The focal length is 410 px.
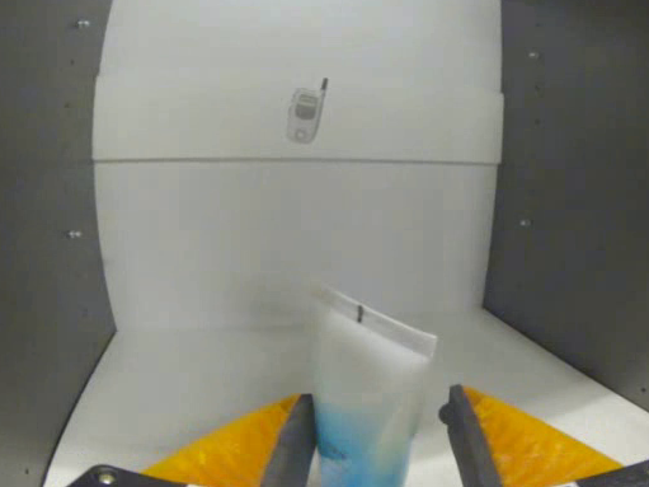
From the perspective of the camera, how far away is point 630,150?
0.204m

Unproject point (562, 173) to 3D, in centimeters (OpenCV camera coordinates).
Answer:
(18.7, -6.0, 27.6)

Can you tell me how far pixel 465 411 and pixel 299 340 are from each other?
23.7cm

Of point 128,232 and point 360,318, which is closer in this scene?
point 360,318

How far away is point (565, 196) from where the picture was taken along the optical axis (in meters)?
0.275

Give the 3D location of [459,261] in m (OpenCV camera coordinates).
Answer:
(0.132, 0.022, 0.385)

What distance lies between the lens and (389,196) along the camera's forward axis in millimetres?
351

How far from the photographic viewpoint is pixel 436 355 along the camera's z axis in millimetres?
320

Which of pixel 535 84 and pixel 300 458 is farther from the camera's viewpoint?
pixel 535 84

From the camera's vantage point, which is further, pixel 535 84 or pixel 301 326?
pixel 301 326

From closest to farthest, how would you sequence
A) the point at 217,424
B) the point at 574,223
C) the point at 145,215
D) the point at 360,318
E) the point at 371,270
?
the point at 360,318
the point at 217,424
the point at 574,223
the point at 145,215
the point at 371,270

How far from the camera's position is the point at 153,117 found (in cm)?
29.6

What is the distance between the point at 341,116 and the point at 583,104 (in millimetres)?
199

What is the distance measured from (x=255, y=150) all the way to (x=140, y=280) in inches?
6.43

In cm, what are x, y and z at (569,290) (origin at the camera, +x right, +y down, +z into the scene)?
(19.2, 4.7, 27.8)

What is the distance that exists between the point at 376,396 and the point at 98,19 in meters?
0.349

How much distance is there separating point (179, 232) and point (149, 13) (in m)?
0.217

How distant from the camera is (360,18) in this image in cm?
30.5

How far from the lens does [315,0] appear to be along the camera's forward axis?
0.967 ft

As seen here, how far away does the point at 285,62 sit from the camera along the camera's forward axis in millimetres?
305

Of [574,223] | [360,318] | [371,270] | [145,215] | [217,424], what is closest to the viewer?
[360,318]

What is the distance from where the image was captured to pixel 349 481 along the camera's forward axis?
127 mm

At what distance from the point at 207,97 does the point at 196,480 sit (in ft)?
0.988
